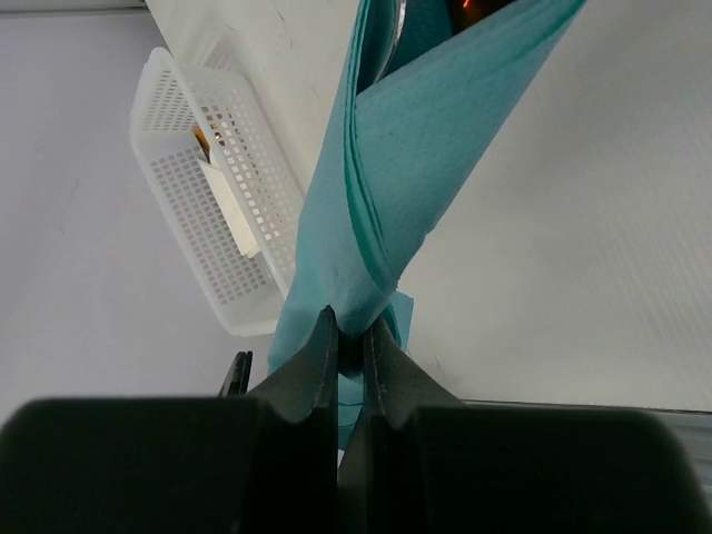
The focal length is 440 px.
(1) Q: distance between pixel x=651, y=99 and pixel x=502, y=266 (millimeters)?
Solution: 172 mm
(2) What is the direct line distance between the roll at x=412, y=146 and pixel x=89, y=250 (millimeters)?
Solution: 649 mm
